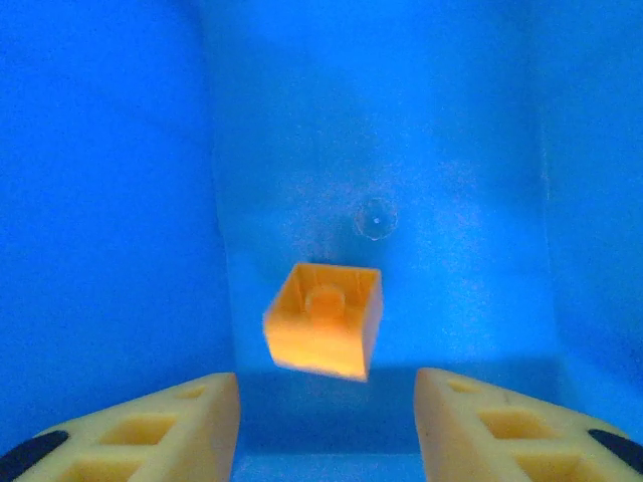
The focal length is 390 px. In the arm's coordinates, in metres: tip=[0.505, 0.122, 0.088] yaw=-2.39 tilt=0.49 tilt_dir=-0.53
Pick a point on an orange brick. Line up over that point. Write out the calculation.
Orange brick: at (334, 343)
Where the gripper would land: (333, 374)
Offset right in the image: about 0.000 m
Offset up in the image: about 0.009 m
Image right, in the arm's axes = (cos(yaw), sin(yaw)) = (cos(-2.39), sin(-2.39)) = (-0.731, -0.683)
Image up, in the arm's axes = (-sin(yaw), cos(yaw)) = (0.683, -0.731)
Move = offset right * image right + offset up * image up = 0.000 * (-0.731, -0.683) + 0.009 * (0.683, -0.731) = (0.006, -0.007) m
Goal = tip + move = (0.505, 0.122) + (0.006, -0.007) = (0.511, 0.115) m
Distance to move = sqrt(0.006^2 + (-0.007)^2) = 0.009 m
Lined up before the move (within 0.02 m)? 0.009 < 0.02, so yes
